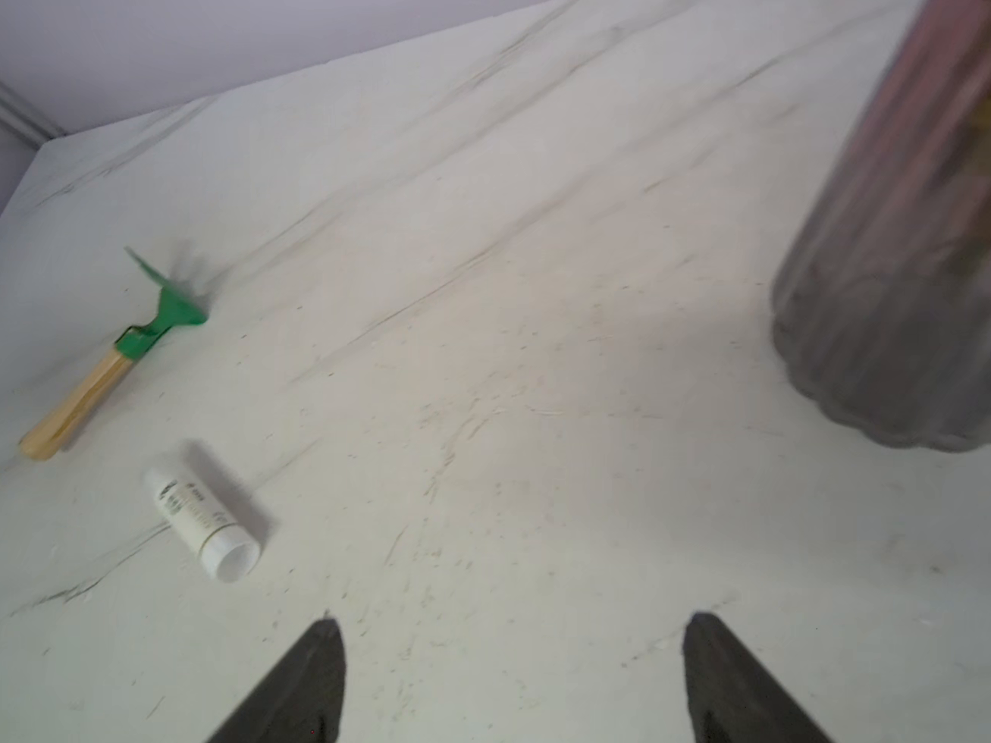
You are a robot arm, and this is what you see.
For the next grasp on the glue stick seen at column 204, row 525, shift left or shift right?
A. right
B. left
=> B. left
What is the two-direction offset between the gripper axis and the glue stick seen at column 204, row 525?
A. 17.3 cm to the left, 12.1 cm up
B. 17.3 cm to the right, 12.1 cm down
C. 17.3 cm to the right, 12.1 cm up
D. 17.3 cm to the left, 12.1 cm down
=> D. 17.3 cm to the left, 12.1 cm down
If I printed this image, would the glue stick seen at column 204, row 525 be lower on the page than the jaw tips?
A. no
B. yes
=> A. no
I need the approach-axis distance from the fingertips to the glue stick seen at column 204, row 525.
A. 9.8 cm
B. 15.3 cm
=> B. 15.3 cm
